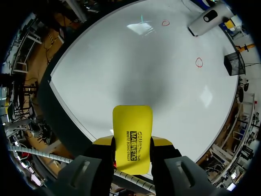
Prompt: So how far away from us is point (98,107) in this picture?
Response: 18.2 centimeters

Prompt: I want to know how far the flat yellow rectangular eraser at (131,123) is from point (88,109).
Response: 14.0 centimeters

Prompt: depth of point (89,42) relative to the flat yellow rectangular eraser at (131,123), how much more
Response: 8.4 centimeters

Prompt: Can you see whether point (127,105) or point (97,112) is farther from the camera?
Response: point (97,112)

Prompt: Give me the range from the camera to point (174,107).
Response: 18.1 centimeters

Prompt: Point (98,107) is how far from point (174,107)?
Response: 17.2 centimeters

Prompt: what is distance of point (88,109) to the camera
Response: 18.2 centimeters

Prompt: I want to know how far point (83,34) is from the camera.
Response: 17.1 centimeters

